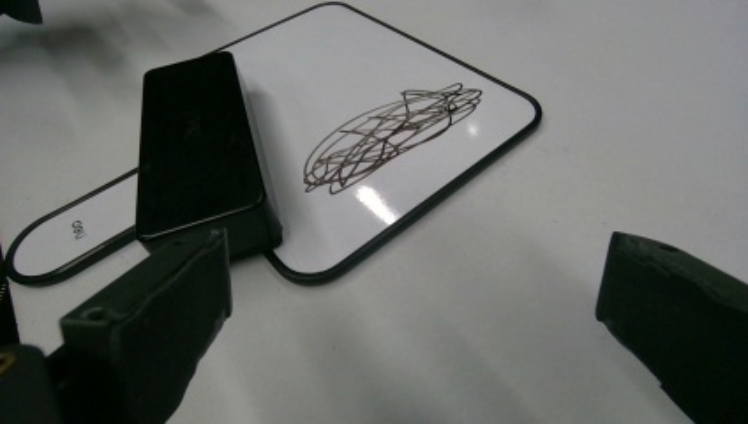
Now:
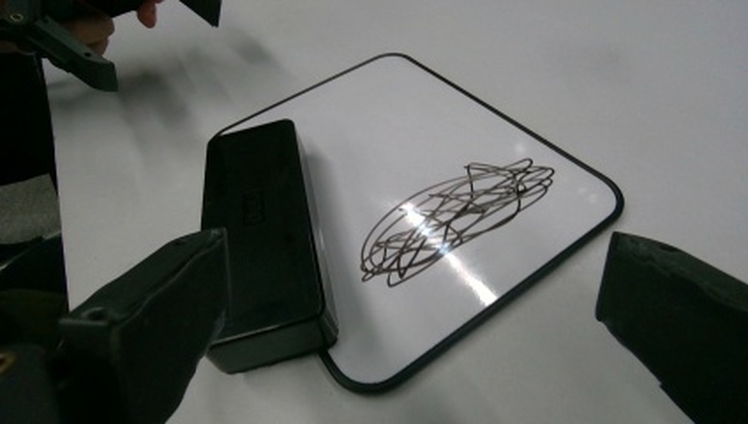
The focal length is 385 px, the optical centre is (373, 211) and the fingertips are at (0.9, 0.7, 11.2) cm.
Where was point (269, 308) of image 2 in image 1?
[210, 201]
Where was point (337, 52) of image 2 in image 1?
[278, 3]
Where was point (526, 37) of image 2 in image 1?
out of view
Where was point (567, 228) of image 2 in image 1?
[492, 137]
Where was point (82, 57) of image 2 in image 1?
out of view
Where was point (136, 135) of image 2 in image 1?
[68, 82]
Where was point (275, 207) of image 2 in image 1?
[214, 123]
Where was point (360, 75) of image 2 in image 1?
[301, 21]
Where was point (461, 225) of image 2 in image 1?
[397, 140]
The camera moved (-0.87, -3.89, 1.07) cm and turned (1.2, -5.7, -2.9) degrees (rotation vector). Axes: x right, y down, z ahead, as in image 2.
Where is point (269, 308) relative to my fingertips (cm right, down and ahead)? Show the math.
Same point in image 1: (210, 201)
Lens distortion: small
Corrected for the turn = (210, 201) rotated by (-1.2, 5.7, 2.9) degrees = (254, 202)
Shift in y = 202 - 308 = -106 px
Pixels from centre = 202 - 211 = -9 px
Depth = (focal length * move down - pixels from centre * move ahead) / shift = (385 * (-3.89) - (-9) * 1.07) / (-106) = (-1497.65 - (-9.63)) / (-106) = -1488.02 / (-106) = 14.0 cm
Right of the camera = (x - centre x) * depth / focal length = (269 - 373) * 14.0 / 385 = -3.8 cm
Down from the camera = (y - centre y) * depth / focal length = (308 - 211) * 14.0 / 385 = 3.5 cm
Offset = (right, down, depth) - fingertips = (-3.8, 3.5, 14.0) - (0.9, 0.7, 11.2) = (-4.7, 2.8, 2.8) cm
Between the fingers? no
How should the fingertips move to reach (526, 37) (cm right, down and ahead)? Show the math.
Same point in image 1: out of view, so can't triangulate
Estimated depth ≈ 29.4 cm
Right of the camera ≈ 11.8 cm
Down from the camera ≈ -13.4 cm
Offset = (right, down, depth) - fingertips = (11.8, -13.4, 29.4) - (0.9, 0.7, 11.2) = (10.9, -14.1, 18.2) cm
Between the fingers? no
